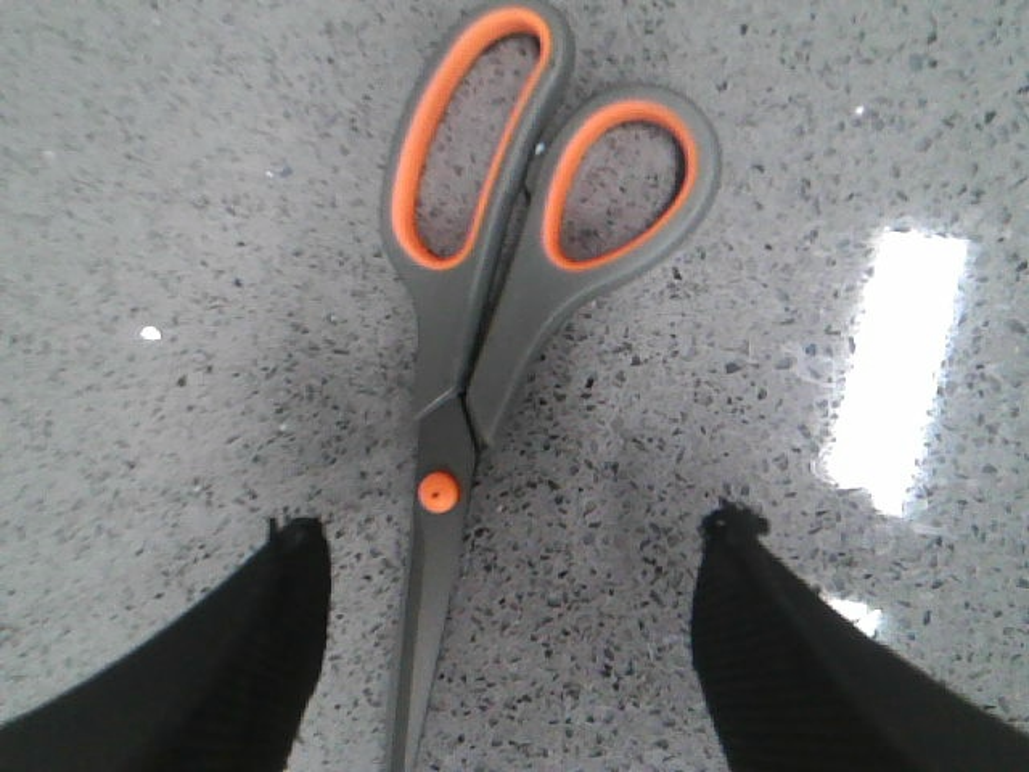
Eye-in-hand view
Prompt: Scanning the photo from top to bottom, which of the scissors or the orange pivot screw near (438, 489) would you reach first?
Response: the scissors

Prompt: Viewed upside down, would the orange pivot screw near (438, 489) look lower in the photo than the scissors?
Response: no

